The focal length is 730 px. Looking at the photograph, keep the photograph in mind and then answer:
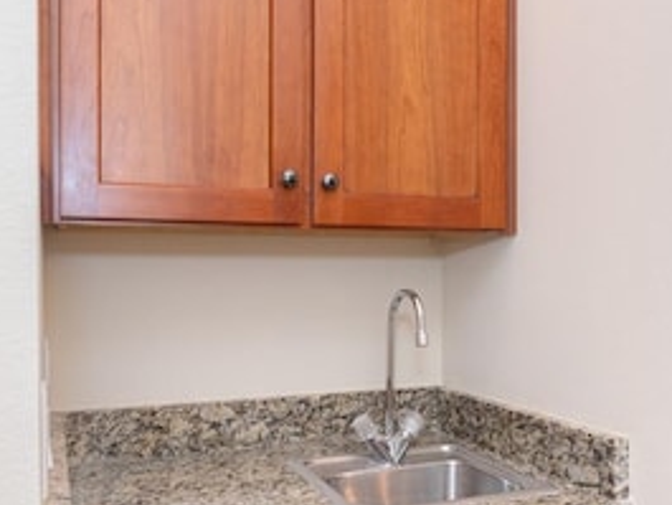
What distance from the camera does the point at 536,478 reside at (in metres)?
1.41

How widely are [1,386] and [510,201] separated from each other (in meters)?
1.08

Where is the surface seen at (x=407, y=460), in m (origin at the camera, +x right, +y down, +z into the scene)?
(0.16, 0.47, 1.63)

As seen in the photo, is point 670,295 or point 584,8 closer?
point 670,295

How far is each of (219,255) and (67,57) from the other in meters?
0.61

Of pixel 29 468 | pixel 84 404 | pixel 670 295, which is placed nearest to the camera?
pixel 29 468

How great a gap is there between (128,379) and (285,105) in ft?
2.36

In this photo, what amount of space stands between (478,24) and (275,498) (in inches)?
40.6

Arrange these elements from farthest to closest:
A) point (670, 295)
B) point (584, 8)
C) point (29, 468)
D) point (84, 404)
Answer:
point (84, 404), point (584, 8), point (670, 295), point (29, 468)

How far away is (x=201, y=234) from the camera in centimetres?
172

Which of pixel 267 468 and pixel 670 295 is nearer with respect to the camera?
pixel 670 295

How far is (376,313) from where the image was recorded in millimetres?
1861

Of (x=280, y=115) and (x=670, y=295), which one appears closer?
(x=670, y=295)

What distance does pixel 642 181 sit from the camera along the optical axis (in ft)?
3.98

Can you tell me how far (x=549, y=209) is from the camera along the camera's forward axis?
1455mm

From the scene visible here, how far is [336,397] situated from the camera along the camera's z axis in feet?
5.93

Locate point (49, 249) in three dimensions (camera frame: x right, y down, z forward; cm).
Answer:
(-60, 0, 161)

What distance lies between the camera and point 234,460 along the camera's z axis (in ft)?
5.33

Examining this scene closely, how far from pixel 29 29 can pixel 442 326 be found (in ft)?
4.28

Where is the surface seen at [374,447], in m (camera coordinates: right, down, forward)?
(0.09, 0.46, 1.69)

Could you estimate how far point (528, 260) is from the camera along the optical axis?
4.97 ft

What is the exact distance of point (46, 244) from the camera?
5.20 feet

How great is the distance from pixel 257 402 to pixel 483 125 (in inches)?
32.3
